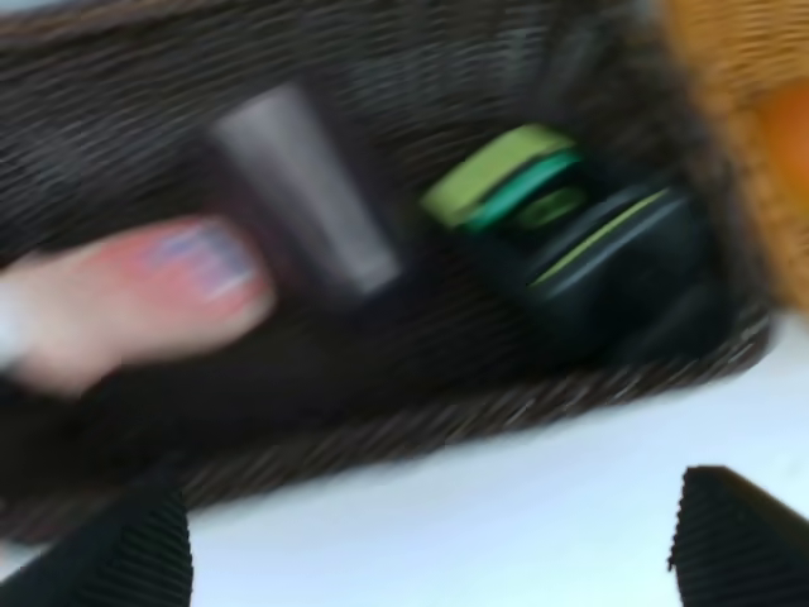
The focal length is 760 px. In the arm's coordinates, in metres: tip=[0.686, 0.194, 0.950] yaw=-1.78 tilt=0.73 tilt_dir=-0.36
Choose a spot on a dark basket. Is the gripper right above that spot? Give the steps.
Dark basket: at (110, 89)
Spot straight below the gripper: (357, 532)
Offset right in the picture ~ -0.099 m
Offset up in the picture ~ 0.164 m
Picture right, in the arm's axes = (cos(yaw), sin(yaw)) = (cos(-1.78), sin(-1.78)) = (-0.208, -0.978)
Picture up, in the arm's axes = (-sin(yaw), cos(yaw)) = (0.978, -0.208)
Move = offset right * picture right + offset up * picture up = -0.099 * (-0.208, -0.978) + 0.164 * (0.978, -0.208) = (0.181, 0.063) m
New position = tip + move = (0.686, 0.194) + (0.181, 0.063) = (0.867, 0.257) m
Length of the move = sqrt(0.181**2 + 0.063**2) = 0.192 m
Lined up (within 0.02 m)? 0.192 >= 0.02, so no
